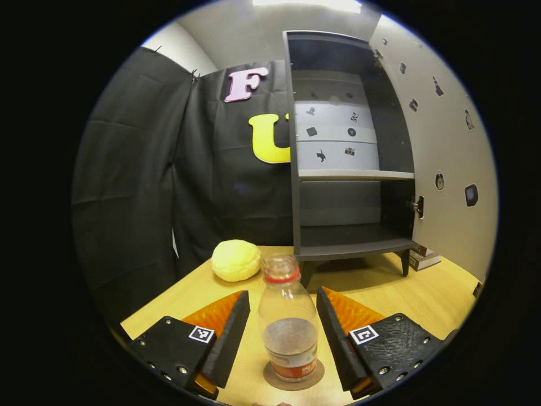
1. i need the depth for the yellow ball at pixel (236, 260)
20.8 in
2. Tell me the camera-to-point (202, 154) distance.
40.2 in
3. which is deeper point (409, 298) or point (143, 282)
point (143, 282)
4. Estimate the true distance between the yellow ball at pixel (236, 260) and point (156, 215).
31.8 in
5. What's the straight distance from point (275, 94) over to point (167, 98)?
34.3 in
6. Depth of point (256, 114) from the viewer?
37.5 in
